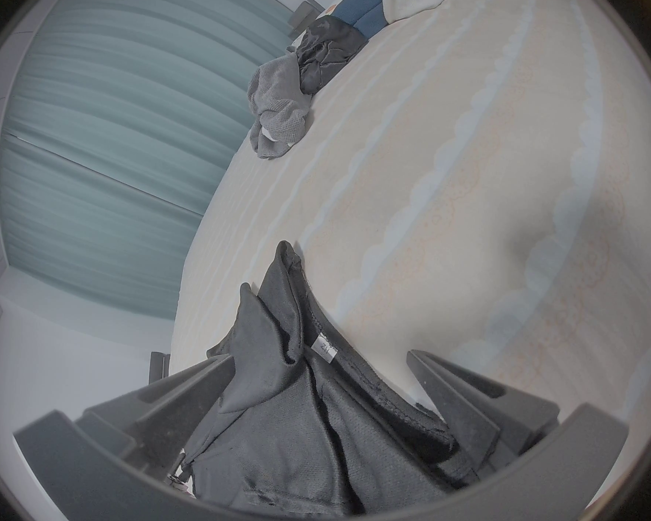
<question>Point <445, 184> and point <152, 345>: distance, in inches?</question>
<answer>108.2</answer>
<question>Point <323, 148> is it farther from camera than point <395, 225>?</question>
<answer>yes</answer>
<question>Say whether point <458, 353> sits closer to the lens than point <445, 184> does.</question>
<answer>yes</answer>
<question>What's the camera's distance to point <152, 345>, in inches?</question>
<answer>62.8</answer>
